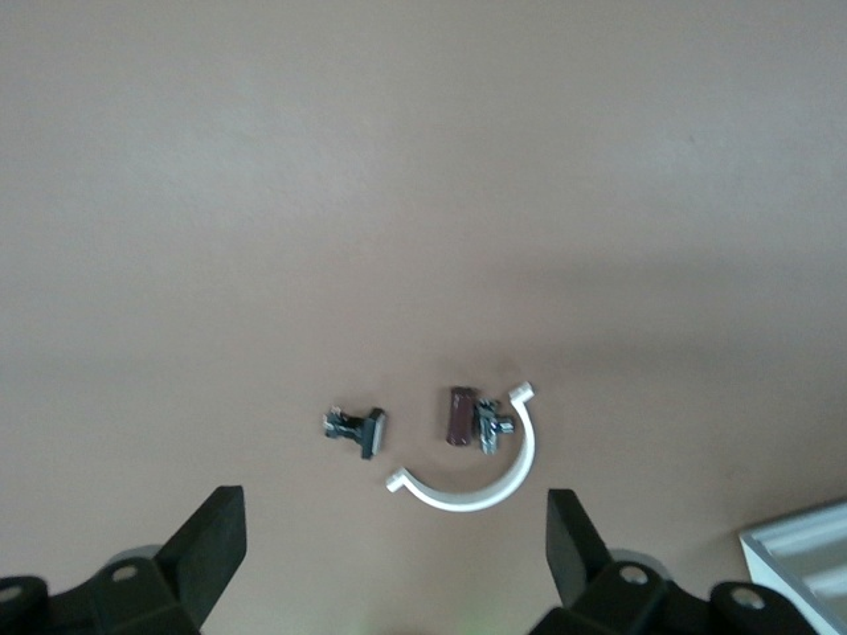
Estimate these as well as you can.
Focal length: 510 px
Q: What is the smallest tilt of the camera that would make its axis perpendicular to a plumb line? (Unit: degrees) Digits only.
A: 78
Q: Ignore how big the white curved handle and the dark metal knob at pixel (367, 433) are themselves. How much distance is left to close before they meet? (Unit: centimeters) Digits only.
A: 3.8
